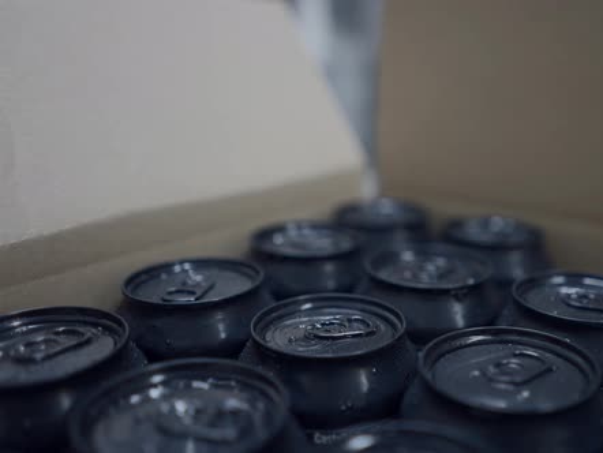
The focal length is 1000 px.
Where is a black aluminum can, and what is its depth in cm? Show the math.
Position in the image: (334, 356)
Edge pixels: (251, 330), (409, 380)
Size in the image = sqrt((409 - 251)^2 + (380 - 330)^2) = 166 px
Physical size ≈ 5.1 cm
Distance from the camera = focal length * physical size / size in the image = 1000 * 5.1 / 166 = 30.7 cm
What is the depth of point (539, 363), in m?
0.305
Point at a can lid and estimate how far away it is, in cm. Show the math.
Position in the image: (509, 370)
Edge pixels: (419, 363), (600, 378)
Size in the image = sqrt((600 - 419)^2 + (378 - 363)^2) = 182 px
Physical size ≈ 5.5 cm
Distance from the camera = focal length * physical size / size in the image = 1000 * 5.5 / 182 = 30.2 cm
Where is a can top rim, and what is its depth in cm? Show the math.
Position in the image: (510, 334)
Edge pixels: (419, 355), (600, 371)
Size in the image = sqrt((600 - 419)^2 + (371 - 355)^2) = 182 px
Physical size ≈ 5.7 cm
Distance from the camera = focal length * physical size / size in the image = 1000 * 5.7 / 182 = 31.3 cm
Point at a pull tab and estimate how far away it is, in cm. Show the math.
Position in the image: (202, 422)
Edge pixels: (156, 416), (246, 426)
Size in the image = sqrt((246 - 156)^2 + (426 - 416)^2) = 91 px
Physical size ≈ 2.5 cm
Distance from the camera = focal length * physical size / size in the image = 1000 * 2.5 / 91 = 27.5 cm
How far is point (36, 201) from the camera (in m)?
0.348
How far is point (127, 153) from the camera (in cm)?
38.4
